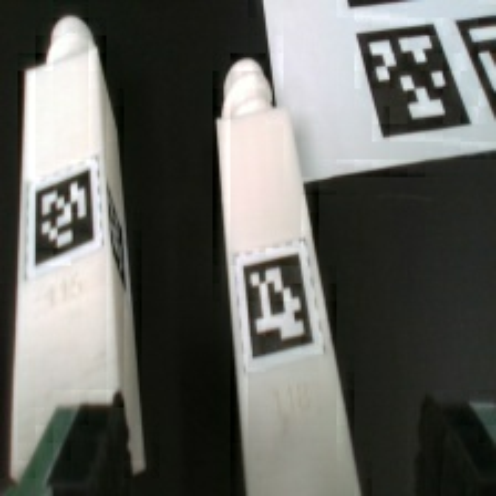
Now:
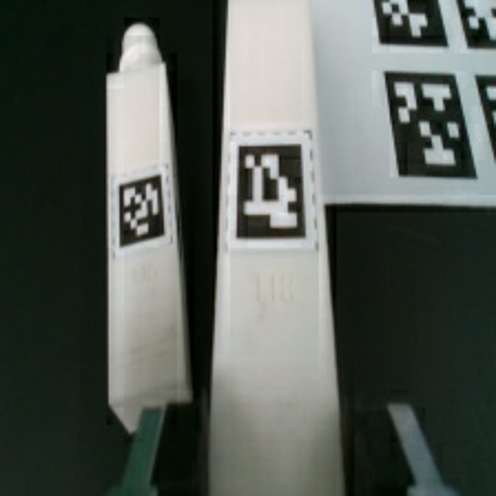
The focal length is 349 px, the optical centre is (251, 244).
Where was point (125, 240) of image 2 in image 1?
[41, 255]
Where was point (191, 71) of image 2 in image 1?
[137, 70]
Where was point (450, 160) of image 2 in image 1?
[439, 110]
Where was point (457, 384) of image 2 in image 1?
[475, 359]
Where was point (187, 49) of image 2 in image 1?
[132, 48]
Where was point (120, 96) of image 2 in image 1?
[40, 91]
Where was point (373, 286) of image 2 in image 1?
[363, 265]
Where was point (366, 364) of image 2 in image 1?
[363, 358]
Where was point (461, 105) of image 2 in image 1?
[444, 52]
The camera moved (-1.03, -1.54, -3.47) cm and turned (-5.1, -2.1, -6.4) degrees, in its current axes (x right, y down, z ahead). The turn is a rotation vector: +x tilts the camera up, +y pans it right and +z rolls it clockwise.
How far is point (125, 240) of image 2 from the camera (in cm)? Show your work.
In image 1: (41, 255)
Lens distortion: small
Corrected for the turn = (41, 255) rotated by (5.1, 2.1, 6.4) degrees = (59, 202)
Parallax in x = 59 - 125 = -66 px
Pixels from centre = 59 - 251 = -192 px
Depth = (focal length * move right - pixels from centre * move ahead) / parallax = (349 * (-1.03) - (-192) * (-3.47)) / (-66) = (-359.47 - 666.24) / (-66) = -1025.71 / (-66) = 15.5 cm
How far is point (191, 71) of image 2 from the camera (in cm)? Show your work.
In image 1: (137, 70)
Lens distortion: small, but non-square pixels can throw off triangulation
Depth ~ 22.6 cm
